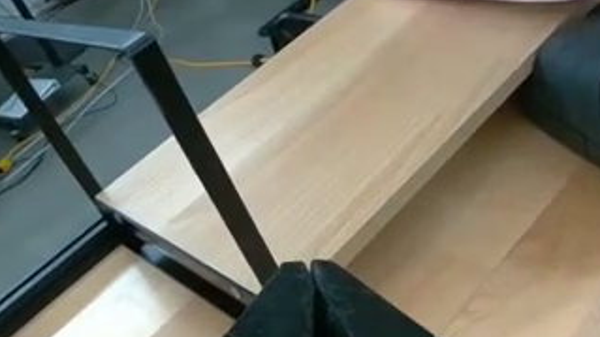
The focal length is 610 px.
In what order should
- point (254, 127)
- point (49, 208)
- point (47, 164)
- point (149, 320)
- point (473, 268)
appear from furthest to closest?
point (47, 164) → point (49, 208) → point (254, 127) → point (149, 320) → point (473, 268)

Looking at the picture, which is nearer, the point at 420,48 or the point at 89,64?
the point at 420,48

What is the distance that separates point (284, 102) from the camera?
0.42 metres

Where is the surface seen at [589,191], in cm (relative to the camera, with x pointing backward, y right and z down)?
(-33.1, 14.9, 1.2)

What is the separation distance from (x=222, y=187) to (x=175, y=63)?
304.5 centimetres

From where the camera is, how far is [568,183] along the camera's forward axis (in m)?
0.34

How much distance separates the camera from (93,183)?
410 millimetres

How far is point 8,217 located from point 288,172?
241.6cm

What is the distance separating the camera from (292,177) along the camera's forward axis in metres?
0.34

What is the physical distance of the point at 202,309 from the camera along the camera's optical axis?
1.160 ft

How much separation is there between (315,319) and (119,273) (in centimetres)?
34.9

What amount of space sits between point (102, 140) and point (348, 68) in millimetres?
2478

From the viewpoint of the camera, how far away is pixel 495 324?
28.3cm

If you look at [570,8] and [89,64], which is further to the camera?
[89,64]

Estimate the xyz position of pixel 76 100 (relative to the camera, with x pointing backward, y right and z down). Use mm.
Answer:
(-3182, -1204, -364)

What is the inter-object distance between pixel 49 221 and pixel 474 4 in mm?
2166

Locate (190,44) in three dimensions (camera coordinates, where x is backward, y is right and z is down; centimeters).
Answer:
(-328.2, -59.7, -67.1)

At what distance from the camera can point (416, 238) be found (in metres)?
0.34

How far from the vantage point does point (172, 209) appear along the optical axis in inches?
14.27

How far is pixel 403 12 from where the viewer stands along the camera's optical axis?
467 millimetres

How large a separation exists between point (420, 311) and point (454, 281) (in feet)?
0.08

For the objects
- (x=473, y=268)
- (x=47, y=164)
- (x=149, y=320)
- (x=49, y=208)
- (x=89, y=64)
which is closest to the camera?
(x=473, y=268)

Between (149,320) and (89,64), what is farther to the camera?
(89,64)
